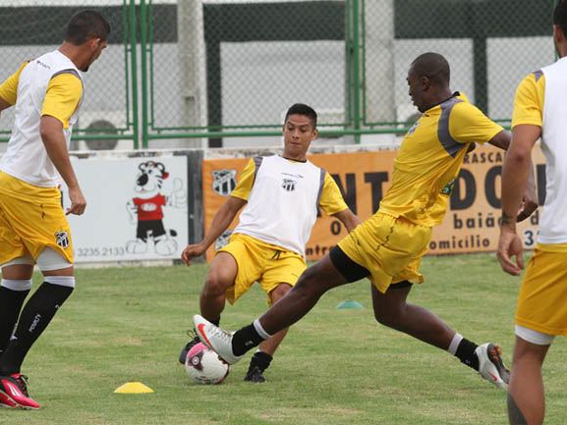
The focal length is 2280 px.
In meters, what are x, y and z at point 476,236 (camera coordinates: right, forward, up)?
(2.32, 27.58, -0.28)

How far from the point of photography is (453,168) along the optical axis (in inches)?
475

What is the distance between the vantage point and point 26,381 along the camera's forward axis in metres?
12.2

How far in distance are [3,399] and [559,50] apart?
3.86m

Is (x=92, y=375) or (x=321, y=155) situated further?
(x=321, y=155)

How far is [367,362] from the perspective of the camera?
14360 millimetres

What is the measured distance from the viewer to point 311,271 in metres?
12.2

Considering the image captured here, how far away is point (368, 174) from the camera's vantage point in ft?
89.2

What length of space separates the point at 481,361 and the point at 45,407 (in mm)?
2480

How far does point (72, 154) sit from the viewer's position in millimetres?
25965

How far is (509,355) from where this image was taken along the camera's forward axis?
1470 cm

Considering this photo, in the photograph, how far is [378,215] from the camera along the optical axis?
12118 millimetres

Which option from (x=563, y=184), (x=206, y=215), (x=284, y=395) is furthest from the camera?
(x=206, y=215)

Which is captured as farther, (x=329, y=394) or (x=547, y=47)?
(x=547, y=47)

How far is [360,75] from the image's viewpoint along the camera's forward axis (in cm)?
2889

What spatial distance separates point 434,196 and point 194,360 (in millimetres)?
1792

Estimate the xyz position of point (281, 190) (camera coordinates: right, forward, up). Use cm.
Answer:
(-1, 1468, 14)

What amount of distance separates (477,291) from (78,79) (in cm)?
1073

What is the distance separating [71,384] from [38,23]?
16.3 metres

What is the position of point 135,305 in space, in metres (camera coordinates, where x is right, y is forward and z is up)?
(-1.36, 20.89, -0.85)

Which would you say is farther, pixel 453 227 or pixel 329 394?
pixel 453 227

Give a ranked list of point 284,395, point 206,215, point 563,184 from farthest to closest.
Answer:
point 206,215, point 284,395, point 563,184

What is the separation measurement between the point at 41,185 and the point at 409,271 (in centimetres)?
204
